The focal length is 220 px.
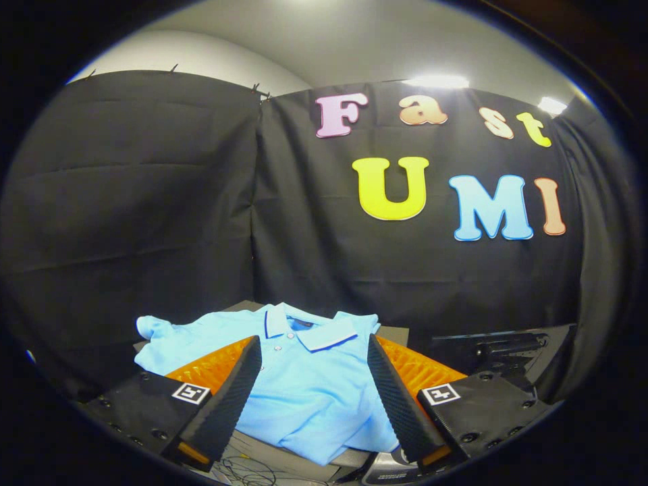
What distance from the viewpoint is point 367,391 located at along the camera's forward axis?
17.5 cm

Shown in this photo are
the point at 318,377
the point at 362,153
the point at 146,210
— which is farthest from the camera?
the point at 362,153

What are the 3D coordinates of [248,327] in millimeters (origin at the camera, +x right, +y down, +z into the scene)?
(-127, 161, 329)

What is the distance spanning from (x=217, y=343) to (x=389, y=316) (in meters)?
0.77

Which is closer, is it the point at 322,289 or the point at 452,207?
the point at 452,207

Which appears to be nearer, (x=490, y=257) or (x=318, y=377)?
(x=318, y=377)

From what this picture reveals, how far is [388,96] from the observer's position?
2.837ft

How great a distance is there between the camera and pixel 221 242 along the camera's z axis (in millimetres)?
856

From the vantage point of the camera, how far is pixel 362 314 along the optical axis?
0.92 metres

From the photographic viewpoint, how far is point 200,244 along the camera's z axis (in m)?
0.78

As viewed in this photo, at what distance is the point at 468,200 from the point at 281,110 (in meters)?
1.05

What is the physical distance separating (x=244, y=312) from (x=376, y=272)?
0.63 metres

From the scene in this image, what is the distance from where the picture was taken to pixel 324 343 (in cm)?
28.1

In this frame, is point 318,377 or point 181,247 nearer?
point 318,377

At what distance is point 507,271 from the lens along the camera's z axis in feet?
2.16

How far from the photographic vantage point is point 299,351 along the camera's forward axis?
262mm

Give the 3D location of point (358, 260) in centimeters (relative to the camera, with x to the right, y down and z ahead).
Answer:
(14.6, 8.6, 91.9)

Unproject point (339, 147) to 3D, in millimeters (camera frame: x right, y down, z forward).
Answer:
(71, -510, 938)

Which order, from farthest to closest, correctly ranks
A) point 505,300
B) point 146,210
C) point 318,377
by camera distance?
point 505,300
point 146,210
point 318,377

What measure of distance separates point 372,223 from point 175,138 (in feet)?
3.06

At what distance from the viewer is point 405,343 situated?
30.6 centimetres

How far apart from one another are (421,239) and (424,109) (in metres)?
0.74

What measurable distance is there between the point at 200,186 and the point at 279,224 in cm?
40.3
